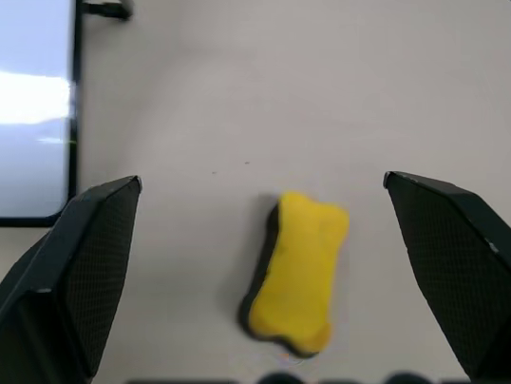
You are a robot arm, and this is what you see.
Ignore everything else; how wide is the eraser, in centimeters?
Approx. 4.0 cm
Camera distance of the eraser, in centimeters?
Approx. 17.7 cm
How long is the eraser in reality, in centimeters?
Approx. 7.3 cm
